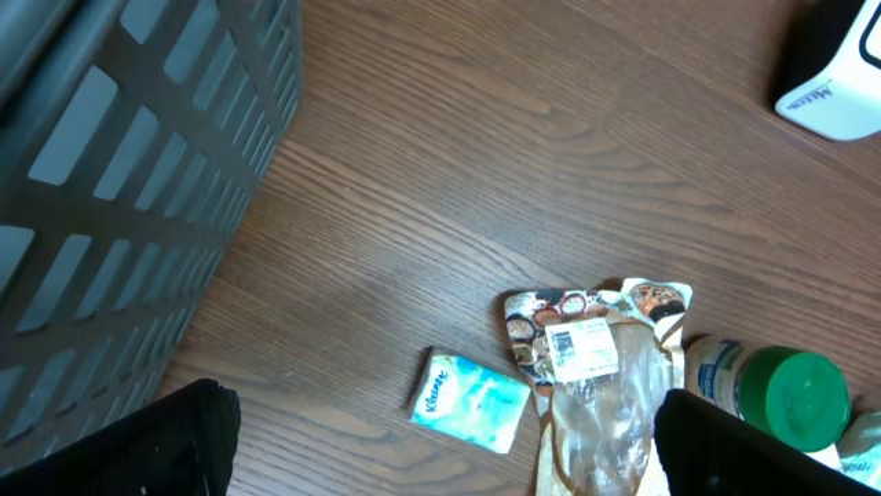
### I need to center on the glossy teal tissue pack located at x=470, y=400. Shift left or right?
right

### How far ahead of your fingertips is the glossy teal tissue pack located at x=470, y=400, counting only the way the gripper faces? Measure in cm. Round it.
16

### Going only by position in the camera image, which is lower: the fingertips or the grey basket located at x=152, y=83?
the fingertips

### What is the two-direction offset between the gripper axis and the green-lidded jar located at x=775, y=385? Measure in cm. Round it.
right 22 and down 13

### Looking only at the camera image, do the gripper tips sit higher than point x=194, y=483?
yes

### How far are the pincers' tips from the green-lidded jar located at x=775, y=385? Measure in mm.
297

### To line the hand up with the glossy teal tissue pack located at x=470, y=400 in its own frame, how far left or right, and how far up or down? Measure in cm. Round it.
right 2 and down 16

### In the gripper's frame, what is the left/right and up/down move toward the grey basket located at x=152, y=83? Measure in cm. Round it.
left 8 and up 6

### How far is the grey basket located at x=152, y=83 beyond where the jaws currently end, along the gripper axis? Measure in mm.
54

